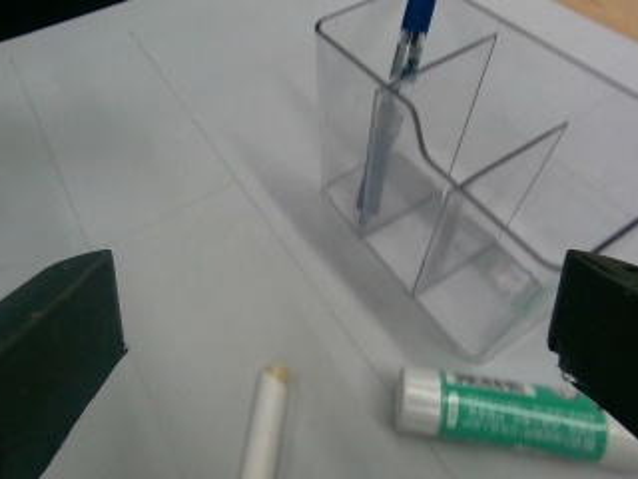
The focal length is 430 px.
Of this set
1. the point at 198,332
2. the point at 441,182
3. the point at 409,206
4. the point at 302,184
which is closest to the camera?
the point at 441,182

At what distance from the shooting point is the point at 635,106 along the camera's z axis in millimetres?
145

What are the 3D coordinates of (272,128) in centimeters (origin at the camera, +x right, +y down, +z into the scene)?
(-3.1, -7.3, 28.4)

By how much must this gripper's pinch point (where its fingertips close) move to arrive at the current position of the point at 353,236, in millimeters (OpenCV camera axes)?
(16, -10, 124)

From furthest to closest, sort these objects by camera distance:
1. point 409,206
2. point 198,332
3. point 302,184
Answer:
point 302,184 → point 198,332 → point 409,206

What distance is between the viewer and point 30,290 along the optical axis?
0.069 metres

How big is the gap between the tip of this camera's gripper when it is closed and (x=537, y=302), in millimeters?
76

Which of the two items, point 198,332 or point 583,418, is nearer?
point 583,418

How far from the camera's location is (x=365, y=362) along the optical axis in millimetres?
198

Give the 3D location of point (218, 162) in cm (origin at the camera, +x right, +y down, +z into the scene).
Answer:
(-6.3, -4.8, 26.8)

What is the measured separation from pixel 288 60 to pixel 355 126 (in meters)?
0.172

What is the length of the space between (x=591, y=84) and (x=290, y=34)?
247 mm

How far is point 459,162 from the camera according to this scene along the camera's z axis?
26.0 cm

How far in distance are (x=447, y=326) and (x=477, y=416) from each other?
50mm

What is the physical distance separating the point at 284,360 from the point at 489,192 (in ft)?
0.373

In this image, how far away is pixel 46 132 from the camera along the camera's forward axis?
28.7cm

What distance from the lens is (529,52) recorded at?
6.51 inches

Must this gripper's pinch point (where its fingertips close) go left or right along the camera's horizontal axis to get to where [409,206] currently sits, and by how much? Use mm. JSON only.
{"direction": "right", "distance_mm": 33}

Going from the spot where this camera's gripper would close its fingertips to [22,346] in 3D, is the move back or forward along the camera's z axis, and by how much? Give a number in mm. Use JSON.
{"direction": "back", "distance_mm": 55}

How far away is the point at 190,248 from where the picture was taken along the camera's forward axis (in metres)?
0.234

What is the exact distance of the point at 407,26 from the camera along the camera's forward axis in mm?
187

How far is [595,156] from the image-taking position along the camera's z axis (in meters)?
0.170

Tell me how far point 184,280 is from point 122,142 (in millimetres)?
119

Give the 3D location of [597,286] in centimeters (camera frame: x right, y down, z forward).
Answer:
(4.9, 0.8, 7.9)

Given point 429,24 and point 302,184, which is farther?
point 302,184

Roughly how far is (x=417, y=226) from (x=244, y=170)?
12.8cm

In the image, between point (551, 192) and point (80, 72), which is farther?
point (80, 72)
